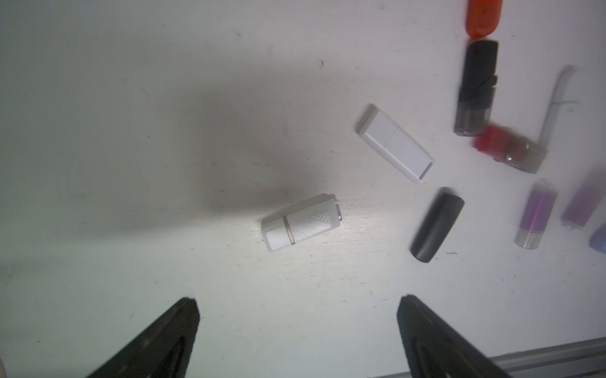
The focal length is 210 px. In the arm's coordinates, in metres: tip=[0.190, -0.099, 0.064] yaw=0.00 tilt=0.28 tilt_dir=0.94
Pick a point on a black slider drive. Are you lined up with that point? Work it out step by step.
Black slider drive: pixel (440, 218)
Where the gripper would land: (287, 244)
Offset right in the image ≈ 0.113 m
Offset up in the image ≈ 0.013 m
Image right, in the arm's axes = (cos(yaw), sin(yaw)) = (cos(0.00), sin(0.00)) = (1.000, 0.000)
Image up, in the arm's axes = (-sin(yaw), cos(yaw)) = (0.000, 1.000)
Move = offset right × image right + offset up × image up = 0.113 × (1.000, 0.000) + 0.013 × (0.000, 1.000) = (0.113, 0.013) m
Goal = tip + move = (0.190, -0.099) + (0.113, 0.013) = (0.303, -0.086) m
Distance to move = √(0.113² + 0.013²) = 0.114 m
Lined up (within 0.02 m)? 0.114 ≥ 0.02, so no
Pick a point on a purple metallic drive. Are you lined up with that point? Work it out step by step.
Purple metallic drive: pixel (541, 200)
Where the gripper would land: (287, 244)
Offset right in the image ≈ 0.202 m
Offset up in the image ≈ 0.020 m
Image right, in the arm's axes = (cos(yaw), sin(yaw)) = (cos(0.00), sin(0.00)) = (1.000, 0.000)
Image up, in the arm's axes = (-sin(yaw), cos(yaw)) = (0.000, 1.000)
Move = offset right × image right + offset up × image up = 0.202 × (1.000, 0.000) + 0.020 × (0.000, 1.000) = (0.202, 0.020) m
Goal = tip + move = (0.190, -0.099) + (0.202, 0.020) = (0.392, -0.079) m
Distance to move = √(0.202² + 0.020²) = 0.203 m
Lined up (within 0.02 m)? 0.203 ≥ 0.02, so no
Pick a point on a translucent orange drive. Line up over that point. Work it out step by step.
Translucent orange drive: pixel (476, 29)
Where the gripper would land: (287, 244)
Offset right in the image ≈ 0.117 m
Offset up in the image ≈ 0.127 m
Image right, in the arm's axes = (cos(yaw), sin(yaw)) = (cos(0.00), sin(0.00)) = (1.000, 0.000)
Image up, in the arm's axes = (-sin(yaw), cos(yaw)) = (0.000, 1.000)
Move = offset right × image right + offset up × image up = 0.117 × (1.000, 0.000) + 0.127 × (0.000, 1.000) = (0.117, 0.127) m
Goal = tip + move = (0.190, -0.099) + (0.117, 0.127) = (0.307, 0.028) m
Distance to move = √(0.117² + 0.127²) = 0.173 m
Lined up to begin with (within 0.02 m)? 0.173 ≥ 0.02, so no
